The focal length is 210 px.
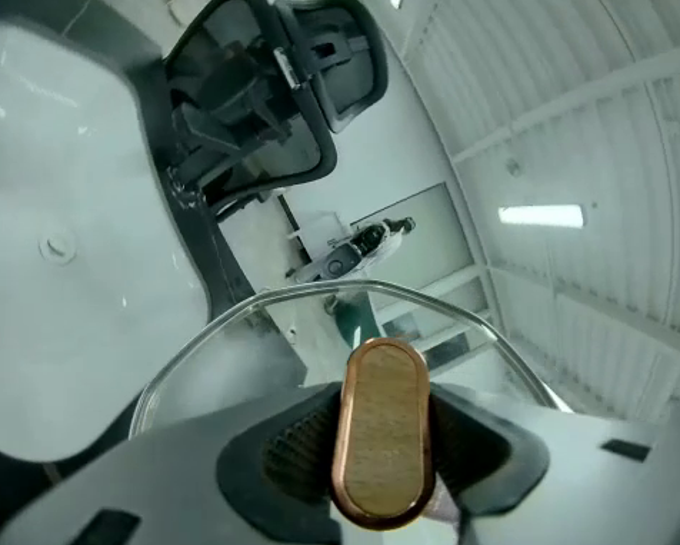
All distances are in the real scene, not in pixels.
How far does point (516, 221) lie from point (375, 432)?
8.583 ft

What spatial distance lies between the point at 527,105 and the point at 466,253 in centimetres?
260.6

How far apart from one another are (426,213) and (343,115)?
3253mm

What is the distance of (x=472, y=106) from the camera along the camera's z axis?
6.611 ft

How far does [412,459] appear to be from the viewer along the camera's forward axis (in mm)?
68

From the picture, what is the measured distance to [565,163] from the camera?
3.806 ft

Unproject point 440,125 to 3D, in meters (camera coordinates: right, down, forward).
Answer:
(1.474, -2.343, 2.753)

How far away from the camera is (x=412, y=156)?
3.069m

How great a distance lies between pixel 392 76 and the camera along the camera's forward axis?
8.927 ft

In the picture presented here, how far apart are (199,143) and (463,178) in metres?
3.681

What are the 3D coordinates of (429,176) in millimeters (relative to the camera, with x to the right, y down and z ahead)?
(1406, -1591, 3149)

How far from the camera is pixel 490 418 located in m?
0.055

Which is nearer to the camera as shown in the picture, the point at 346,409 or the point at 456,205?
the point at 346,409

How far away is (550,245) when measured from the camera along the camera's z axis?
1761mm

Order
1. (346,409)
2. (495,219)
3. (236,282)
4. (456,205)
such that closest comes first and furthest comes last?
(346,409)
(236,282)
(495,219)
(456,205)

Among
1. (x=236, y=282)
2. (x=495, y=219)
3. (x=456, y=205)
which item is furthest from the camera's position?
(x=456, y=205)

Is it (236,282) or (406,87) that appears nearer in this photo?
(236,282)

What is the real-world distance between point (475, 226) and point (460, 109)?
189.7 cm

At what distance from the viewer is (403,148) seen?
119.52 inches

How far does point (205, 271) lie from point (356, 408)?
0.308 m

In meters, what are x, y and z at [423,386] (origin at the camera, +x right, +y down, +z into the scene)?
(0.037, 0.054, 0.087)

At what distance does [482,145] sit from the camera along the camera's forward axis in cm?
201.8

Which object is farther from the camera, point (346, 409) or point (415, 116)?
point (415, 116)
